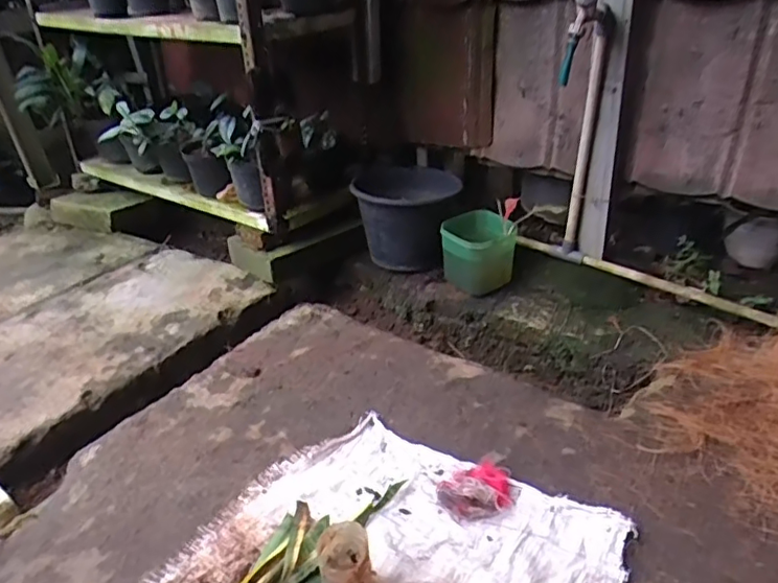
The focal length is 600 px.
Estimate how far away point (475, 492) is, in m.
0.916
